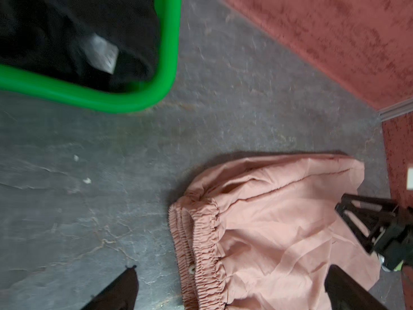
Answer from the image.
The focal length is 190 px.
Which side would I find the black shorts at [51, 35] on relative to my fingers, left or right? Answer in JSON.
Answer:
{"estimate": "left"}
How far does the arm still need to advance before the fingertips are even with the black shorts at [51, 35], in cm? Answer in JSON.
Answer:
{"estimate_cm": 14.8}
